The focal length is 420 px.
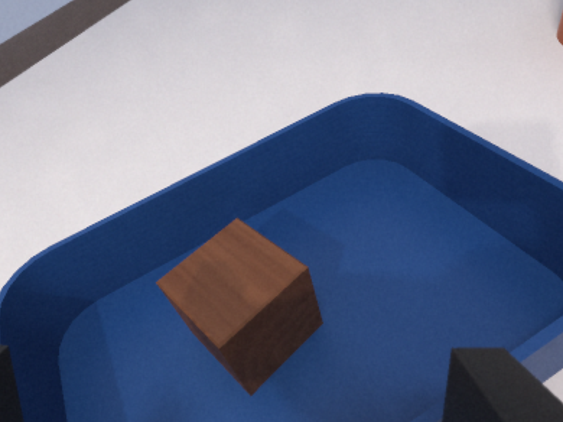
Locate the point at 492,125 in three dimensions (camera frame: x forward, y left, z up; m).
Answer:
(0.263, -0.129, 0.052)

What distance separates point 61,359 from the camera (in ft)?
0.664

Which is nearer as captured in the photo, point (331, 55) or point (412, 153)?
point (412, 153)

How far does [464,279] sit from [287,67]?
0.828 ft

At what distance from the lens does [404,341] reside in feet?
0.569

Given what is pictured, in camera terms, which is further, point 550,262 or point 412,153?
point 412,153

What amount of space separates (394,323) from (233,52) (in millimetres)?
326

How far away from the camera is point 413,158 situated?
0.775 feet

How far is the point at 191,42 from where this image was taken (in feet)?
1.505

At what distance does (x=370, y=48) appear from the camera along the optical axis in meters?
0.364

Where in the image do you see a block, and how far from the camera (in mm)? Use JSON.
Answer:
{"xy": [244, 302], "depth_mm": 151}

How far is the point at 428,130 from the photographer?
21.3 cm

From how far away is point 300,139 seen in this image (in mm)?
231

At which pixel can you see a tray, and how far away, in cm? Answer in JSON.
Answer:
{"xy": [390, 295], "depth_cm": 19.0}

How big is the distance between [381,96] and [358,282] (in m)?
0.100

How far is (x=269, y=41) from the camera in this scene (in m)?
0.418

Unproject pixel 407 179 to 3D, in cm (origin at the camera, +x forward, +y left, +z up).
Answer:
(24.0, -7.1, 1.7)

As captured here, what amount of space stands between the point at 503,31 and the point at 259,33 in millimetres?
222
